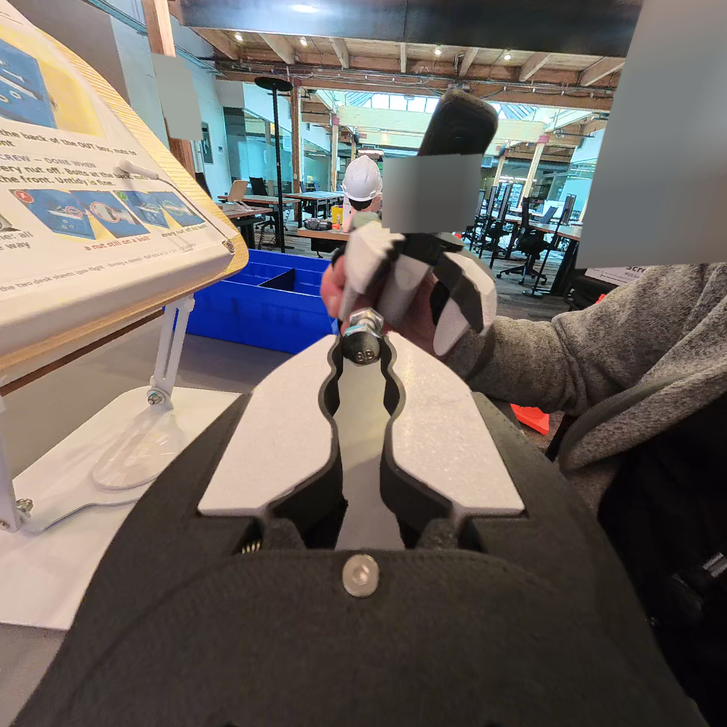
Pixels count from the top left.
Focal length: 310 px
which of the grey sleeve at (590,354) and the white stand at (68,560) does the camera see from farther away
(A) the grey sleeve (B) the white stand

A

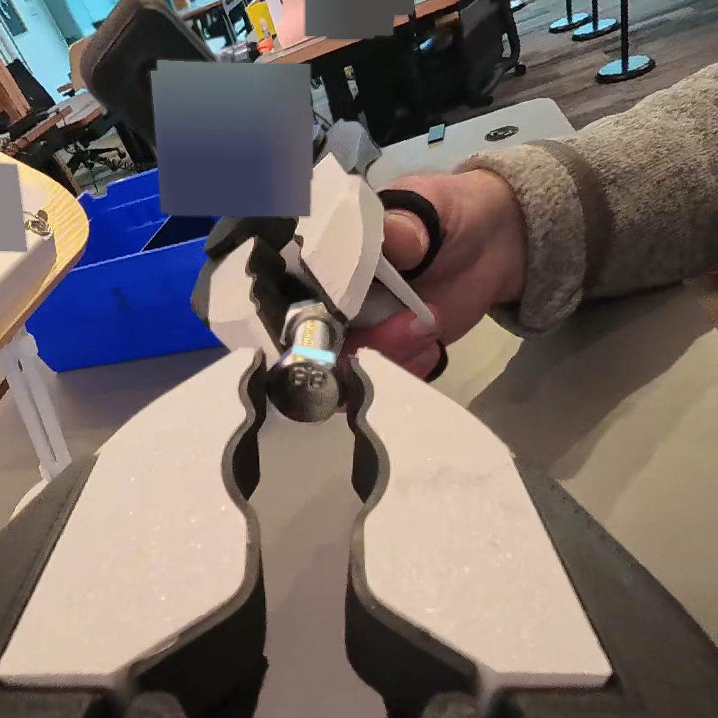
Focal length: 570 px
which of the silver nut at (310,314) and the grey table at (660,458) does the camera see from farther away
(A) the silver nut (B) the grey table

B

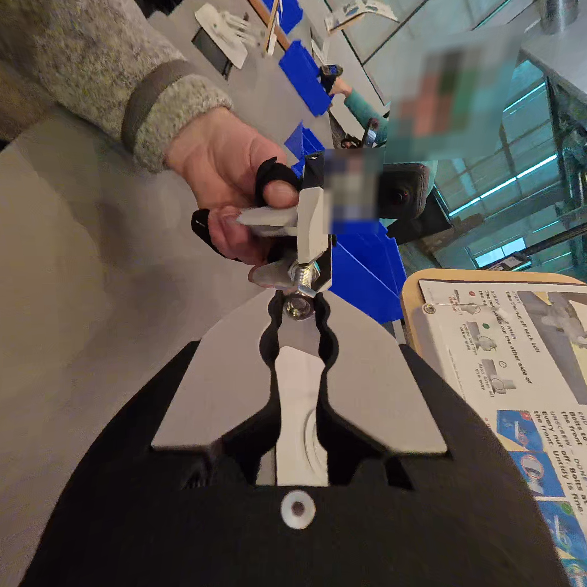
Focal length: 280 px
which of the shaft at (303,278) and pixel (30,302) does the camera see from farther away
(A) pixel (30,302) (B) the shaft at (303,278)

A

